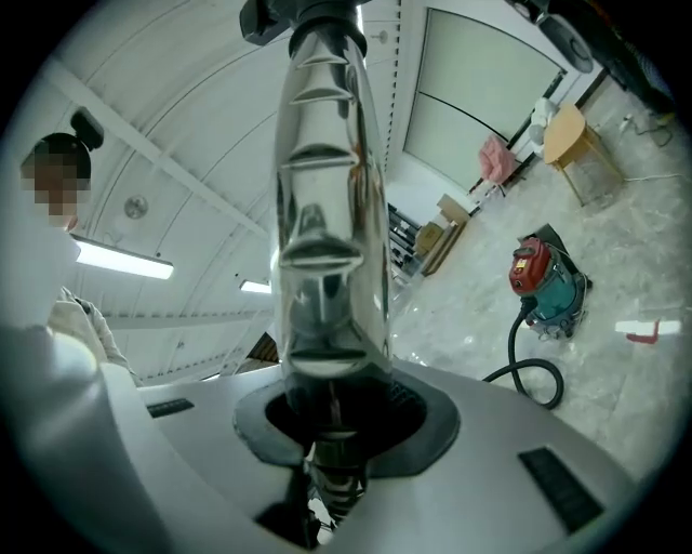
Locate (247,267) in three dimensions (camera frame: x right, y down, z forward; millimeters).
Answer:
(-1862, -156, 2744)

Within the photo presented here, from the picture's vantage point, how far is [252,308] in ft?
12.321

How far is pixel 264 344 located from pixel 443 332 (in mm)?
5671

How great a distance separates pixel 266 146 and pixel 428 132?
3632 mm

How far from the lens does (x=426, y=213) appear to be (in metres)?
5.317

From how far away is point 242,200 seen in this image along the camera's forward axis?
182.9cm

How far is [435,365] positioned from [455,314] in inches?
27.10

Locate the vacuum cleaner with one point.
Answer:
[545,285]

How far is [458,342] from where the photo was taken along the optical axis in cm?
132.1

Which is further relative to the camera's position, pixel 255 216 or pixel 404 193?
pixel 404 193

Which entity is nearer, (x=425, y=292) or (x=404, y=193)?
(x=425, y=292)

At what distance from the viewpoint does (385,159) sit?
434.2cm

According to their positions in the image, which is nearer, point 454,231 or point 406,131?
point 406,131

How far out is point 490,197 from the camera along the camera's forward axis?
2.779 m

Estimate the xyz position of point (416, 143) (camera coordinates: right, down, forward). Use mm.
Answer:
(1784, -3430, 3340)

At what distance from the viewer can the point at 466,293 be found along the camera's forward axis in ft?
5.910

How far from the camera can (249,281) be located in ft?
8.252

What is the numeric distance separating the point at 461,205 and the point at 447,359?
442.2cm

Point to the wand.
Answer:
[323, 215]
